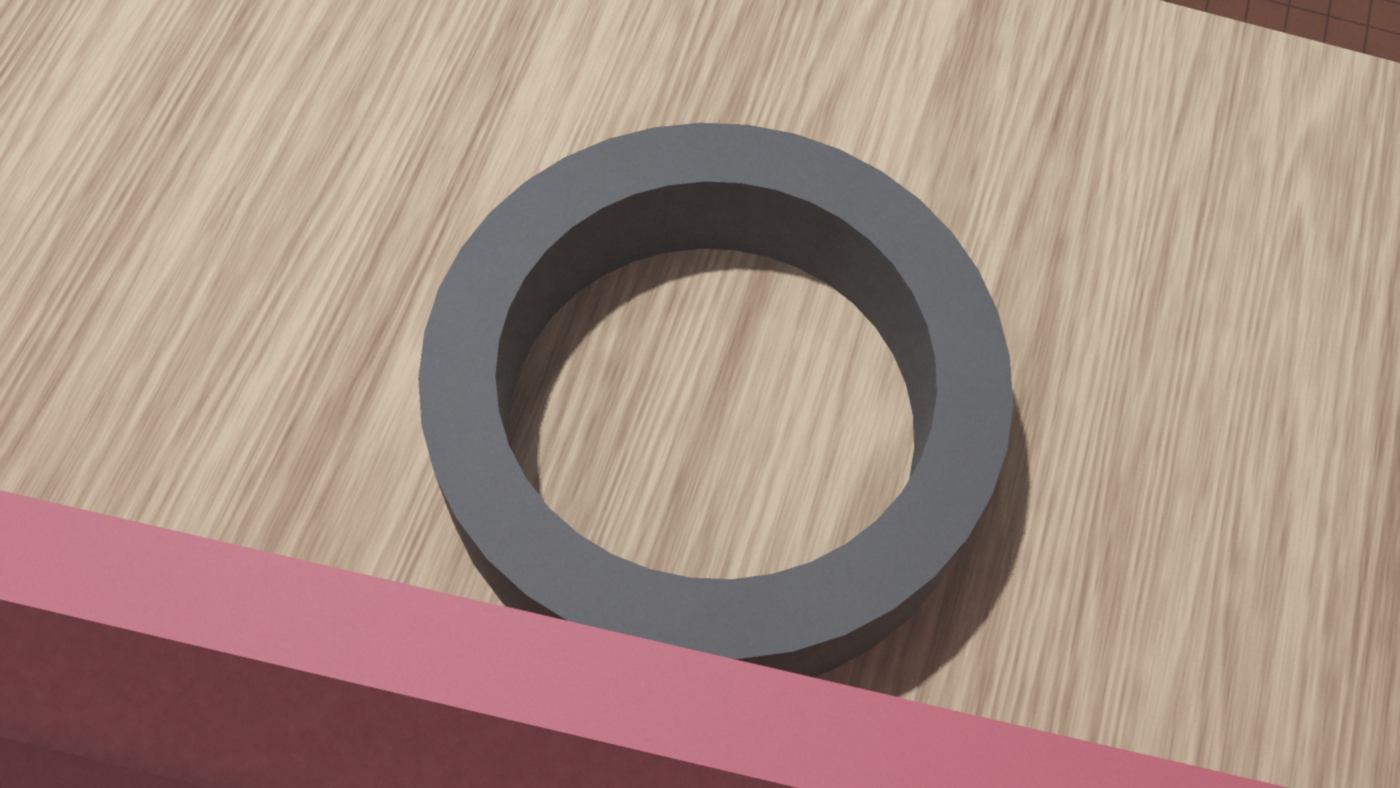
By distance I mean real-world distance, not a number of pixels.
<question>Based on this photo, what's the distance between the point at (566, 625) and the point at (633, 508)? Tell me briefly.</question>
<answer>~5.2 in</answer>
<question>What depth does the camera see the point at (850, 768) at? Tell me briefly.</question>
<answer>Maybe 4.8 in.</answer>
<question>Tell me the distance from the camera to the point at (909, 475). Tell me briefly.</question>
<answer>It's 10.4 in away.</answer>
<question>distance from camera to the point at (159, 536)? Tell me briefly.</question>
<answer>The camera is 5.0 in from the point at (159, 536).</answer>
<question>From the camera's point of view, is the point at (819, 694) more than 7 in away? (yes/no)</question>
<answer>no</answer>
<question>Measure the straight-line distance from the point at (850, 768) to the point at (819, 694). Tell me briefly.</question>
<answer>roughly 0.3 in</answer>
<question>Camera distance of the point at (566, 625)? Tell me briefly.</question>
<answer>About 5.0 in from the camera.</answer>
